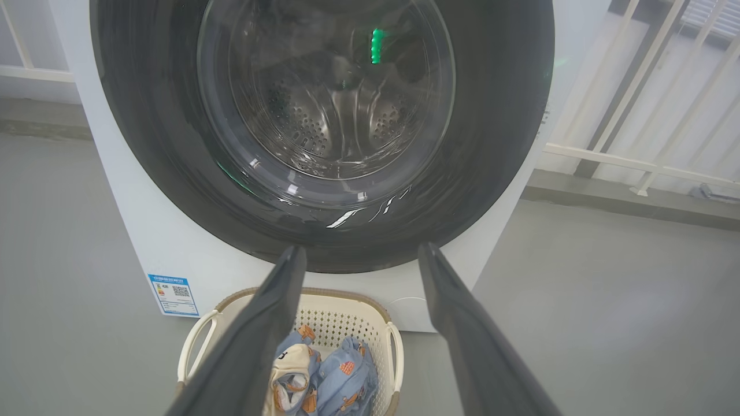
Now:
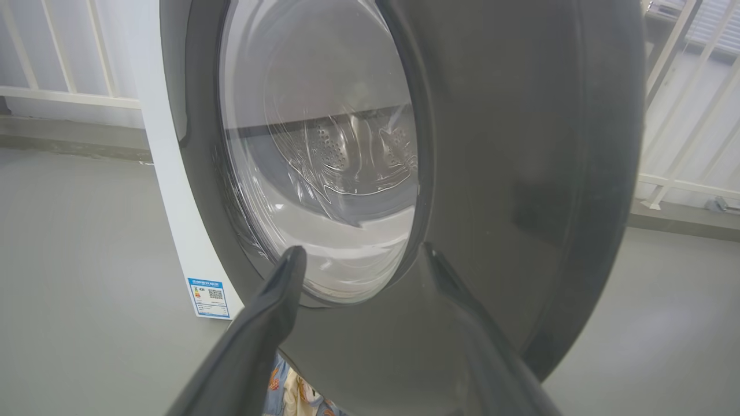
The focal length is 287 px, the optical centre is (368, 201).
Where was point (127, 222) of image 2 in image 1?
[88, 210]
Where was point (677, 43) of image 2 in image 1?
[673, 24]
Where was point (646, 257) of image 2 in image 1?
[633, 244]
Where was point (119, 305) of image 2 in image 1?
[77, 303]
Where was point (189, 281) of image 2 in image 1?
[150, 277]
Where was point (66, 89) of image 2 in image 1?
[23, 64]
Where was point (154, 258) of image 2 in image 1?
[117, 250]
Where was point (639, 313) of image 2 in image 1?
[627, 301]
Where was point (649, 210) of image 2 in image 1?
[637, 196]
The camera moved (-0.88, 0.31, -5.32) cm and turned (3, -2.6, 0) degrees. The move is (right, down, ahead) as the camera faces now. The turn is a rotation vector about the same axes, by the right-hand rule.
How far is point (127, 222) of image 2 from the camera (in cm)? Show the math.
Match in image 1: (88, 210)
Lens distortion: too large to triangulate
Depth ≈ 86.4 cm
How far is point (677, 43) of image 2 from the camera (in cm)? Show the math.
Match in image 1: (673, 24)
Lens distortion: too large to triangulate
Depth ≈ 90.9 cm
